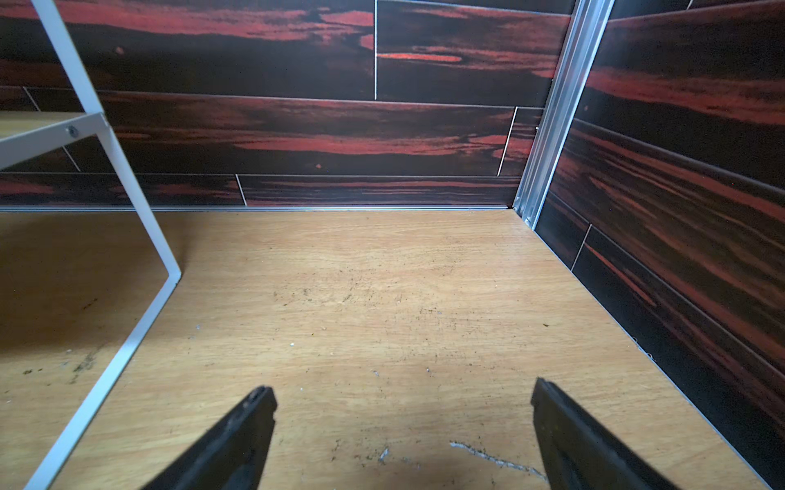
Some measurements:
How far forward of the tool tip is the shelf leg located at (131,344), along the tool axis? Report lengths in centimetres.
It's 10.9 cm.
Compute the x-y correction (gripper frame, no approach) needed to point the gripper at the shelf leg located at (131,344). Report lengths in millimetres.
It's 230 mm left and 90 mm down in the gripper's frame.
